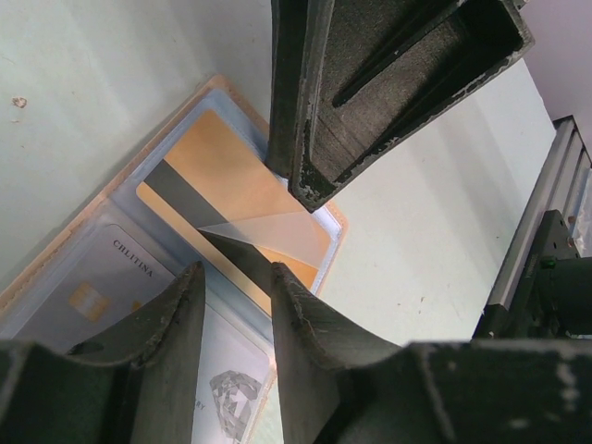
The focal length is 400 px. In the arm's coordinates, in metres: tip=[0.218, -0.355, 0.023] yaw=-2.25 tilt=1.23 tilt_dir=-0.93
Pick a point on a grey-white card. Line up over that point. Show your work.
Grey-white card: at (96, 286)
Spot straight below the gripper: (222, 274)
Gap right in the picture ≈ -0.046 m
Gap up in the picture ≈ -0.006 m
Picture right, in the arm's axes = (cos(yaw), sin(yaw)) = (cos(-2.25), sin(-2.25)) = (-0.628, -0.778)
Picture up, in the arm's axes = (-sin(yaw), cos(yaw)) = (0.778, -0.628)
Move = gap right × picture right + gap up × picture up = -0.046 × (-0.628, -0.778) + (-0.006) × (0.778, -0.628) = (0.024, 0.040) m
Goal = tip + move = (0.218, -0.355) + (0.024, 0.040) = (0.242, -0.315) m
Distance to move = √(0.024² + 0.040²) = 0.047 m
Lined up before moving (within 0.02 m)? 0.047 ≥ 0.02, so no
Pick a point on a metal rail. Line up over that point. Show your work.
Metal rail: at (540, 203)
Spot straight below the gripper: (222, 274)
Gap right in the picture ≈ 0.368 m
Gap up in the picture ≈ 0.099 m
Picture right, in the arm's axes = (cos(yaw), sin(yaw)) = (cos(-2.25), sin(-2.25)) = (-0.628, -0.778)
Picture up, in the arm's axes = (-sin(yaw), cos(yaw)) = (0.778, -0.628)
Move = gap right × picture right + gap up × picture up = 0.368 × (-0.628, -0.778) + 0.099 × (0.778, -0.628) = (-0.154, -0.348) m
Goal = tip + move = (0.218, -0.355) + (-0.154, -0.348) = (0.064, -0.703) m
Distance to move = √((-0.154)² + (-0.348)²) = 0.381 m
Lined up before moving (within 0.02 m)? 0.381 ≥ 0.02, so no
